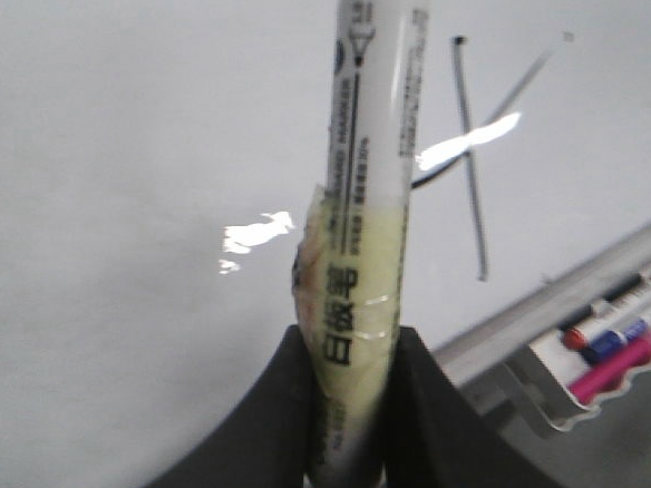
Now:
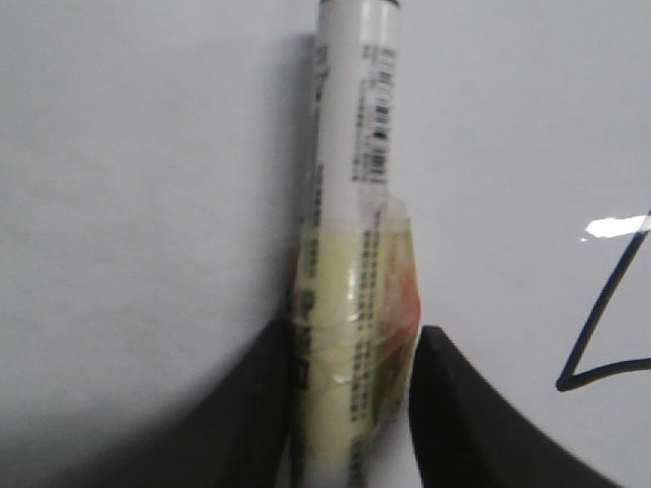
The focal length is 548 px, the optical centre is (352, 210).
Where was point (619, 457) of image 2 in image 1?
hidden
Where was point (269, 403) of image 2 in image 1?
on the gripper
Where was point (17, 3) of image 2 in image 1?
out of view
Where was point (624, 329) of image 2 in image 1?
hidden
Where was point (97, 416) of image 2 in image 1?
out of view
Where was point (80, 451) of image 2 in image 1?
out of view
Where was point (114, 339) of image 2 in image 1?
out of view
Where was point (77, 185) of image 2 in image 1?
out of view
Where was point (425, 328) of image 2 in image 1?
on the gripper
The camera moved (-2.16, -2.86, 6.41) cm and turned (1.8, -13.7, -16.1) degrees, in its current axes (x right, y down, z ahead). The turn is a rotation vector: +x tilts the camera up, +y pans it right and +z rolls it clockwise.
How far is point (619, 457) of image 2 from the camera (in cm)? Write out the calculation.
In image 1: hidden, so can't triangulate
Estimated depth ≈ 14.4 cm
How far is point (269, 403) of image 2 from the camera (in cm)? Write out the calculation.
In image 1: it moves with the camera, so can't triangulate
Estimated depth ≈ 8.4 cm
